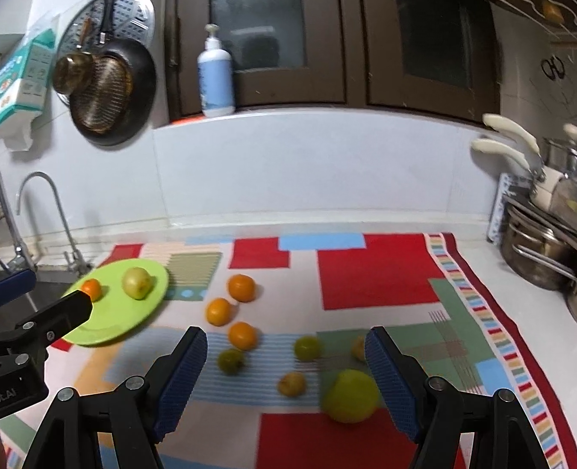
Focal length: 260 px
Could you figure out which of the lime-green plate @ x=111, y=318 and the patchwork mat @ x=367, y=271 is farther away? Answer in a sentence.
Between the lime-green plate @ x=111, y=318 and the patchwork mat @ x=367, y=271, the one lying at greater depth is the patchwork mat.

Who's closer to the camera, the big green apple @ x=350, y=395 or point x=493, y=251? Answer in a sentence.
The nearer to the camera, of the big green apple @ x=350, y=395 and point x=493, y=251, is the big green apple @ x=350, y=395.

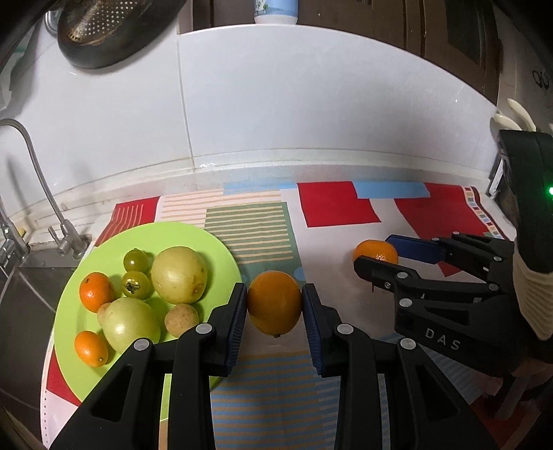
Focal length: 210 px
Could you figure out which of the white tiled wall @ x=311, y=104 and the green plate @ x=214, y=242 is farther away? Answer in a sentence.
Between the white tiled wall @ x=311, y=104 and the green plate @ x=214, y=242, the one lying at greater depth is the white tiled wall.

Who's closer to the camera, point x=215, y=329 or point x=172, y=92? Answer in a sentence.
The nearer to the camera, of point x=215, y=329 and point x=172, y=92, is point x=215, y=329.

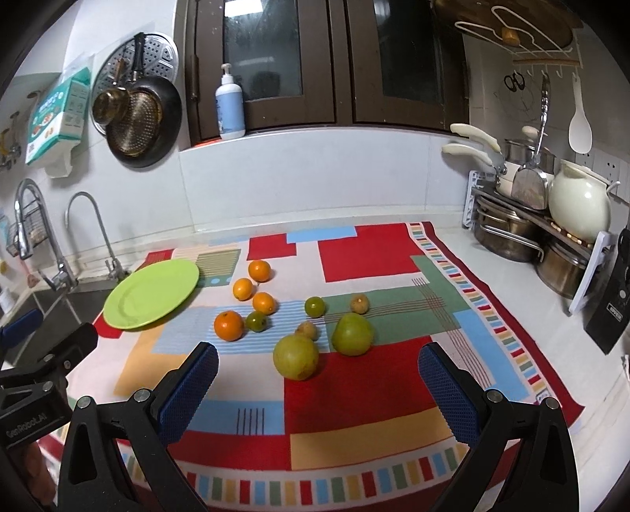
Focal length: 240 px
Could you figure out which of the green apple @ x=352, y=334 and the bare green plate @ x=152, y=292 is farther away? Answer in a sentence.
Between the green apple @ x=352, y=334 and the bare green plate @ x=152, y=292, the one lying at greater depth is the bare green plate.

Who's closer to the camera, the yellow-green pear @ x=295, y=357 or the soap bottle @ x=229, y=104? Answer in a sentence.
The nearer to the camera, of the yellow-green pear @ x=295, y=357 and the soap bottle @ x=229, y=104, is the yellow-green pear.

